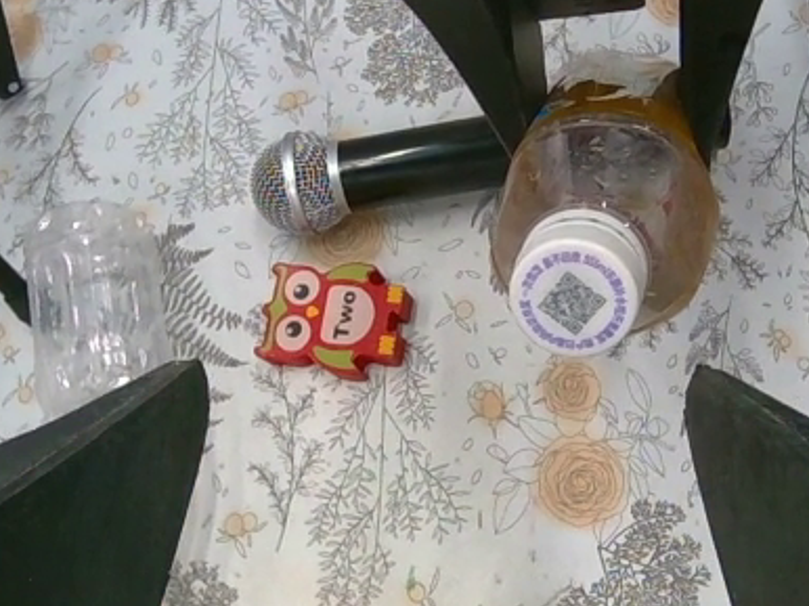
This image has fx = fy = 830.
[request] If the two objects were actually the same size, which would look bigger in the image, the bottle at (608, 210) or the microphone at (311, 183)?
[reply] The bottle.
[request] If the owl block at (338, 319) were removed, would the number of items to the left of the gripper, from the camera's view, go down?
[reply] Yes.
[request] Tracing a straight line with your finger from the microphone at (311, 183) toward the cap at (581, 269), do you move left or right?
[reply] Right.
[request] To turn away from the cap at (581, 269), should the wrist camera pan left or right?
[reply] Left.
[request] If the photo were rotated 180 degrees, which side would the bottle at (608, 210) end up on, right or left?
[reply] Left.
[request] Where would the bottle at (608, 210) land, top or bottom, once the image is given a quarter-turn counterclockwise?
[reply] Top.
